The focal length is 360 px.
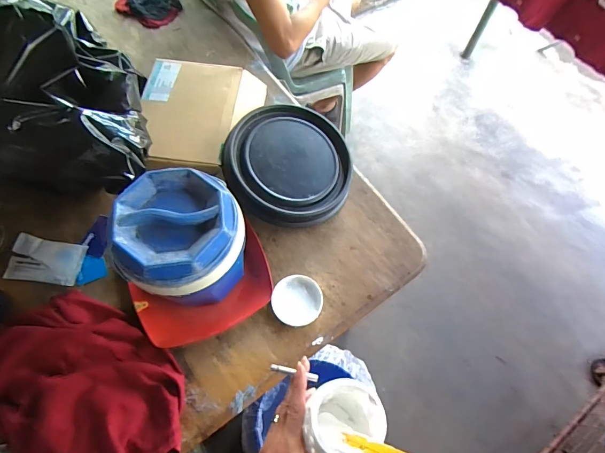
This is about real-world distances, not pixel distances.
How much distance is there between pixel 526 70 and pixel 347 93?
1.192 metres

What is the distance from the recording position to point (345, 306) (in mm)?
677

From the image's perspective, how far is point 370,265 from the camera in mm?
708

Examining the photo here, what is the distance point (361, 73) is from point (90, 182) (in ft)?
3.550

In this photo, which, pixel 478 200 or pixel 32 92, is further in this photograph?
pixel 478 200

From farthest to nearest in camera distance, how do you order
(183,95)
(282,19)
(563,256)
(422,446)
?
(563,256) → (422,446) → (282,19) → (183,95)

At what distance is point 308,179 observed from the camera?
28.37 inches

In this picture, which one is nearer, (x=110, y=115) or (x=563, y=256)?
(x=110, y=115)

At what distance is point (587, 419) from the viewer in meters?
1.108

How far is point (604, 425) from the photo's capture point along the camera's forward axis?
1136 mm

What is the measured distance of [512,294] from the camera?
140.5cm

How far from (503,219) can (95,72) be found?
1.498 m

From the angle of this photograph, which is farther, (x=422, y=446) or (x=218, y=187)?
(x=422, y=446)

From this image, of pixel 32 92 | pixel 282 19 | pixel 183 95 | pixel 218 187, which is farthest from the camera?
pixel 282 19

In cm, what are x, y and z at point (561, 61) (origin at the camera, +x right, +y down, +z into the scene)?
(133.4, -84.8, 186.1)

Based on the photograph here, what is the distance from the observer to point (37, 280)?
658 millimetres

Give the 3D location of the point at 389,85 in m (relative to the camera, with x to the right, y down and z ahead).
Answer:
(0.430, -0.701, 1.793)

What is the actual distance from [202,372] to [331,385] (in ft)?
0.939

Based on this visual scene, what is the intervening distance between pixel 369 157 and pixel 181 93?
3.449 ft

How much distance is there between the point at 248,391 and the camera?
61.7 cm

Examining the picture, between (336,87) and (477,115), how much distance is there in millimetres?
839

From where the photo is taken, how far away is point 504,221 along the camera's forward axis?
1.503 metres

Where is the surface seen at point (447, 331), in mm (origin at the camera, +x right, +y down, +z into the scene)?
(526, 382, 1317)
